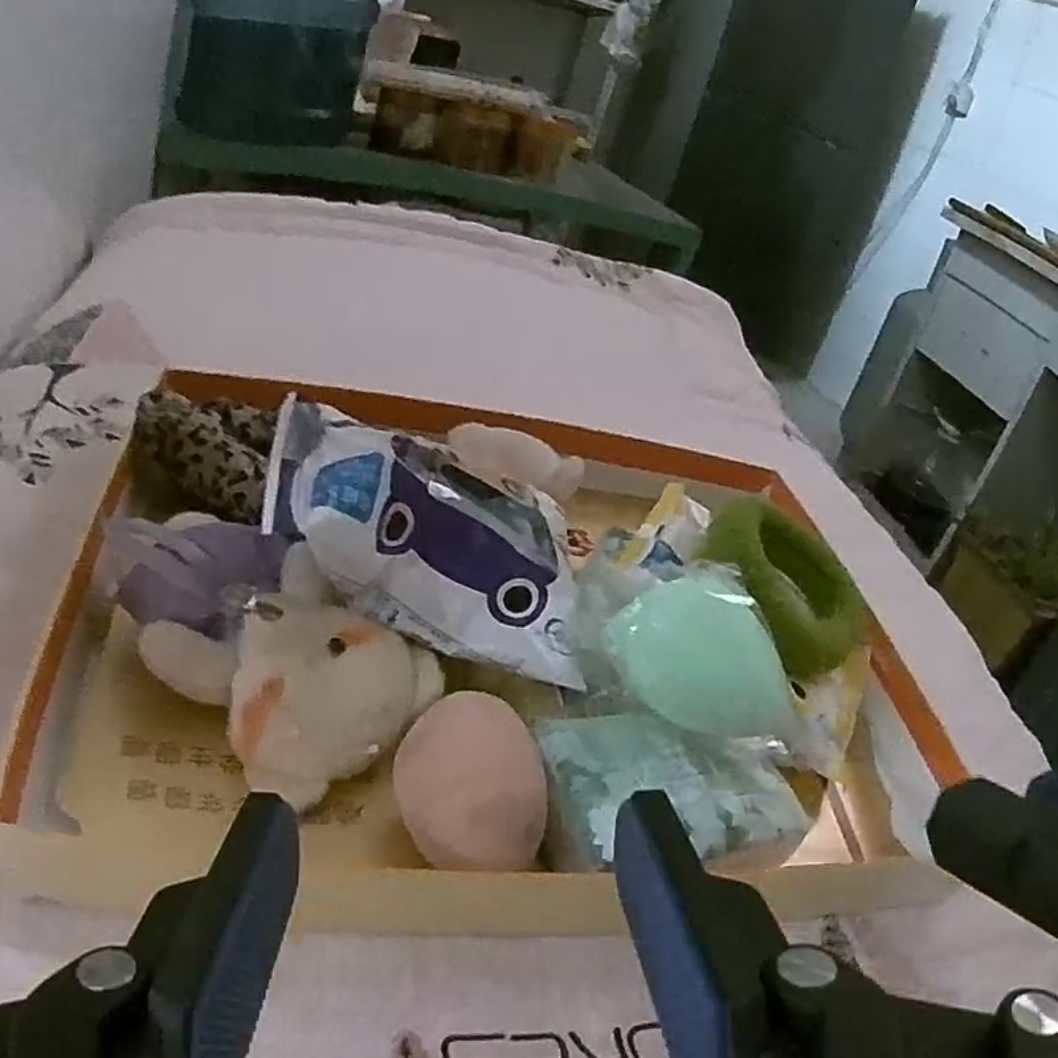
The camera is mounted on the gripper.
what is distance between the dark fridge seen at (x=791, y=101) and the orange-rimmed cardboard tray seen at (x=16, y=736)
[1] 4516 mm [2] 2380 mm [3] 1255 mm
2
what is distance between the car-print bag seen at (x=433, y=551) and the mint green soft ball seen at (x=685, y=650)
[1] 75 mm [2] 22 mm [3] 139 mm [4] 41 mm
1
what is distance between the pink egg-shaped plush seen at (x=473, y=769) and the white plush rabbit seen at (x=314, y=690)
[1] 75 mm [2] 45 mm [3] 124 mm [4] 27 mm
2
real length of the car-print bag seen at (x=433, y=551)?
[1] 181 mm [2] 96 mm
2
